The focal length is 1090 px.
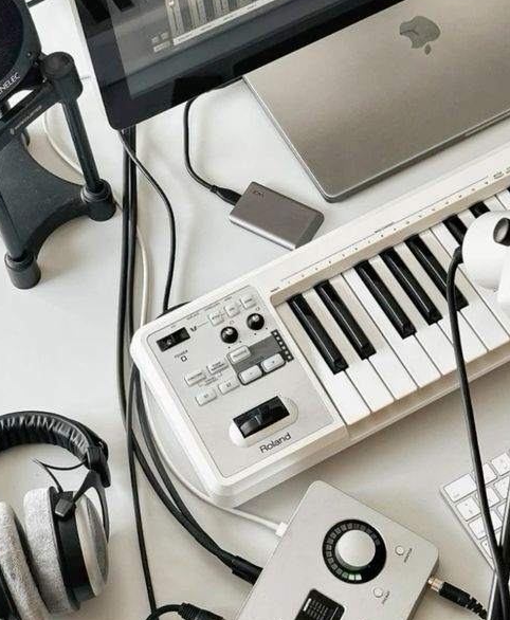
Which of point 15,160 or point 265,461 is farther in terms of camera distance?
point 15,160

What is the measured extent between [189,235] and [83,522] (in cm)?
31

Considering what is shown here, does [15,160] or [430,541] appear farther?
[15,160]

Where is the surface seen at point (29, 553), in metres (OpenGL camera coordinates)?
(-0.17, -0.18, -0.81)

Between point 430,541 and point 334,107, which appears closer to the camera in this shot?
point 430,541

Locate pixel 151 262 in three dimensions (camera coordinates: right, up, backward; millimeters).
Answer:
(-95, 43, -1002)

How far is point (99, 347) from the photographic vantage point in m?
0.97

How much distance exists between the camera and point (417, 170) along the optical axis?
1.02 metres

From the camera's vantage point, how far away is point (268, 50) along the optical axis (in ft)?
3.08

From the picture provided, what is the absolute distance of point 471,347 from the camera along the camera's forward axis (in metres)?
0.89

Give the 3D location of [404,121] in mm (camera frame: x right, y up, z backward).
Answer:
(141, 178, -1025)

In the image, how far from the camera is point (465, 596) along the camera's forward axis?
2.68 ft

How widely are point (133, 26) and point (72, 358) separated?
294 millimetres

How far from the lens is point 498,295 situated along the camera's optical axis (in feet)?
2.06

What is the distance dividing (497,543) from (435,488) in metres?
0.21

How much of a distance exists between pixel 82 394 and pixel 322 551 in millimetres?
257

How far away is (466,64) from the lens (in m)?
1.05

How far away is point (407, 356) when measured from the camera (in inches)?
35.1

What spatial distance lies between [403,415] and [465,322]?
0.09 meters

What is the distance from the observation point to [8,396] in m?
0.95

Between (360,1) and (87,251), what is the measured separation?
1.11 feet
